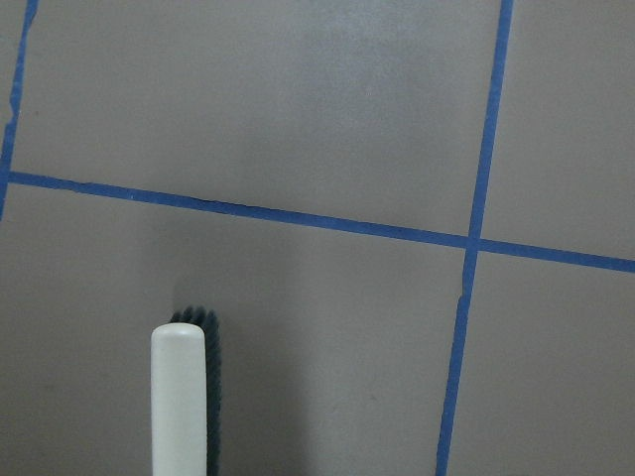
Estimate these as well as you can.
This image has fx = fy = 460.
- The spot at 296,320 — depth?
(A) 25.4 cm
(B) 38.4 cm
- (B)
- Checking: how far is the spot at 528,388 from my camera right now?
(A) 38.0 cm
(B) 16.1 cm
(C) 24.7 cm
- (A)
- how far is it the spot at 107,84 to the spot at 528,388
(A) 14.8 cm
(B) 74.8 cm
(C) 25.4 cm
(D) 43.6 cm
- (D)
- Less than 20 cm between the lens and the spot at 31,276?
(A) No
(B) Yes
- (A)
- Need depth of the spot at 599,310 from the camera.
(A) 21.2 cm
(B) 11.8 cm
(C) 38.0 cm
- (C)
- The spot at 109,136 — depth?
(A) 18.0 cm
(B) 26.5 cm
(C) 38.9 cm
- (C)
